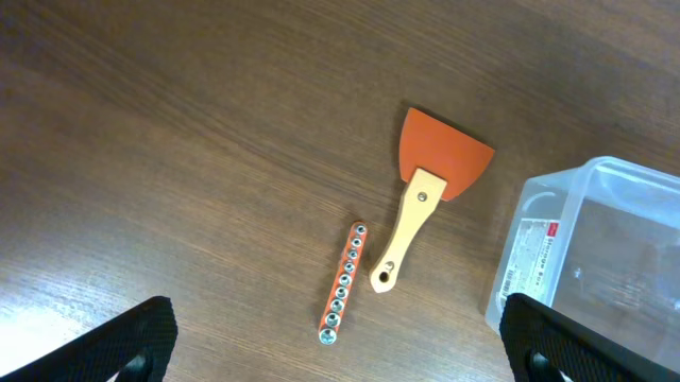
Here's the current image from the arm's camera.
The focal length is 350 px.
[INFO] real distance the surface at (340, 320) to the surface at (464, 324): 131mm
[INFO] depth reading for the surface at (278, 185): 351mm
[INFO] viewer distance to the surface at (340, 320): 351mm
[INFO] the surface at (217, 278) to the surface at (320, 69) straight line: 238mm
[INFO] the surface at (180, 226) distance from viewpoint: 343mm
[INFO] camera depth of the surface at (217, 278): 344mm
